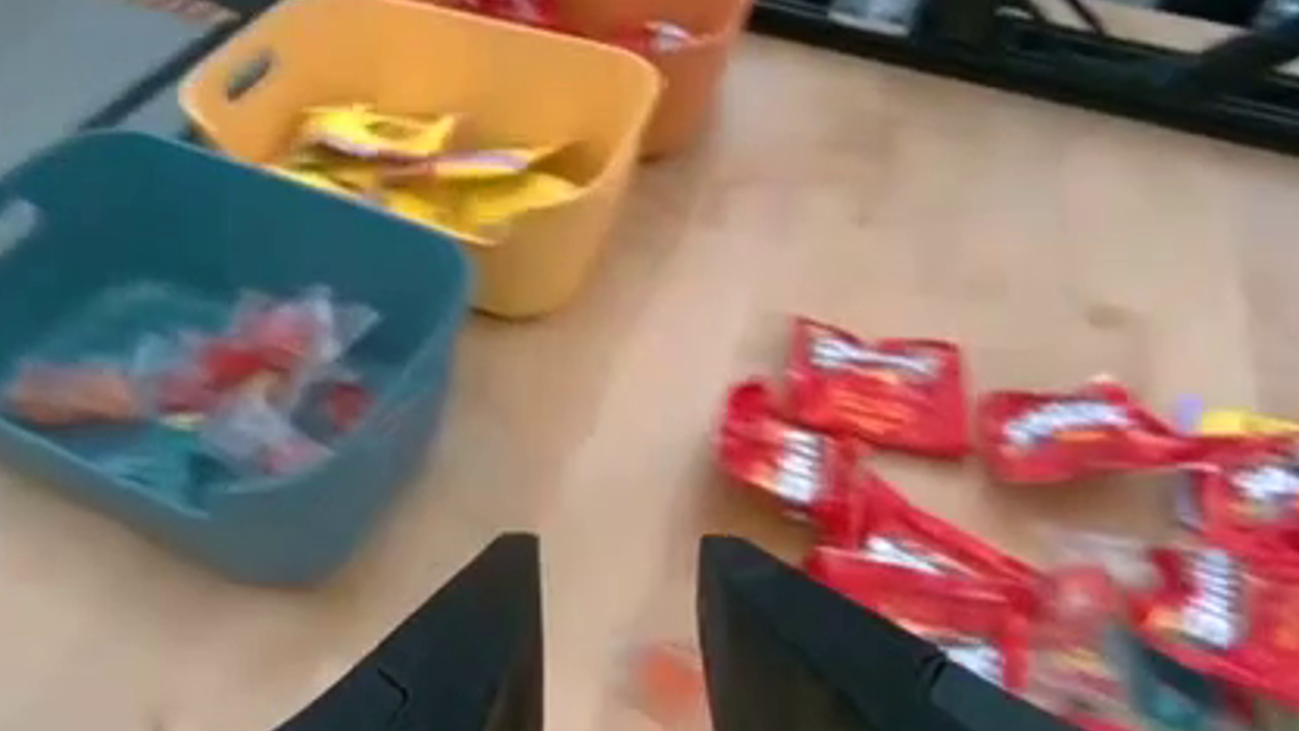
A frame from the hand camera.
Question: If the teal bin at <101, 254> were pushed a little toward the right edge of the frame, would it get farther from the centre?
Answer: no

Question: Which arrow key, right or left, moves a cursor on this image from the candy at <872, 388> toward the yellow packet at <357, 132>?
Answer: left

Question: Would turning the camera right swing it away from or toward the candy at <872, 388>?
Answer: toward

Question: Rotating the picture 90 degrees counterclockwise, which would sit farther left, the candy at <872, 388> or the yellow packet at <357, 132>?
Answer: the yellow packet

